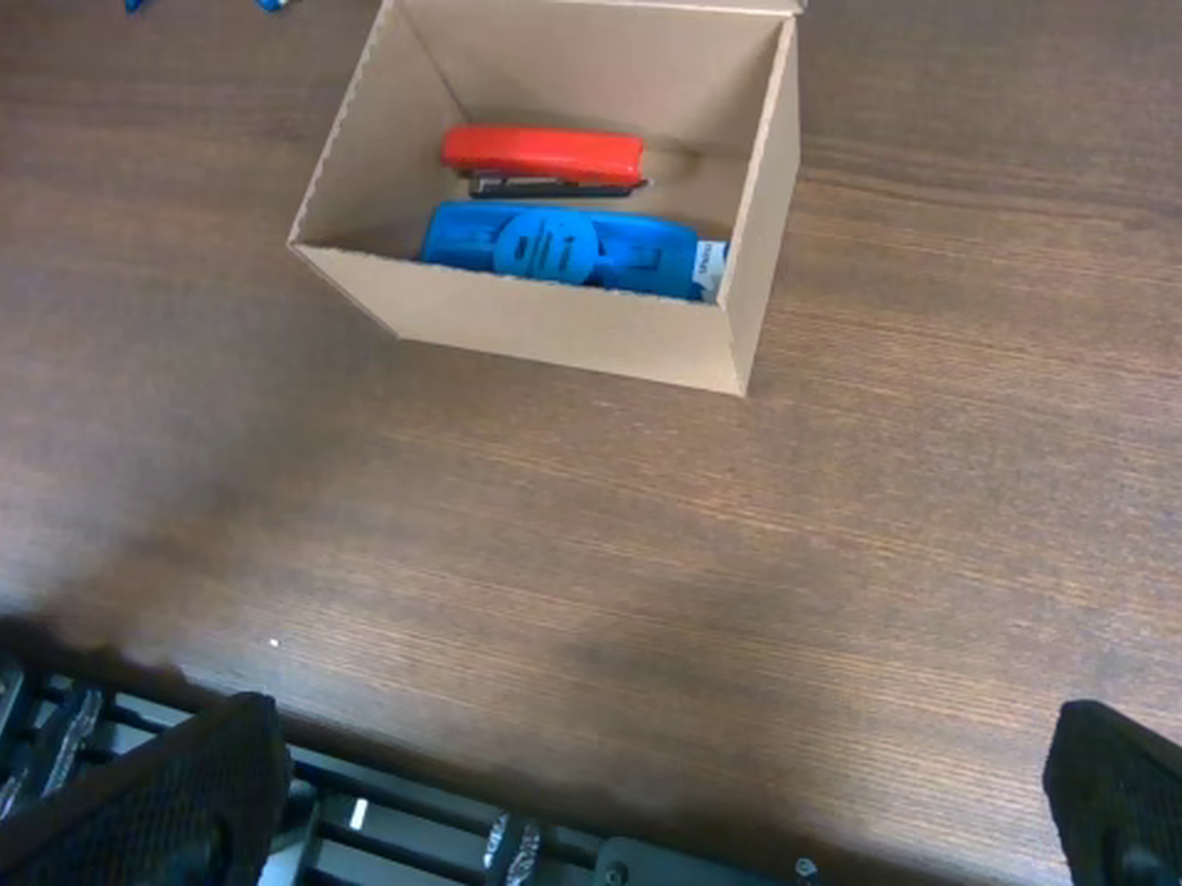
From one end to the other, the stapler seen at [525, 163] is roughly 10cm.
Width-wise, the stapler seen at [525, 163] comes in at 3cm.
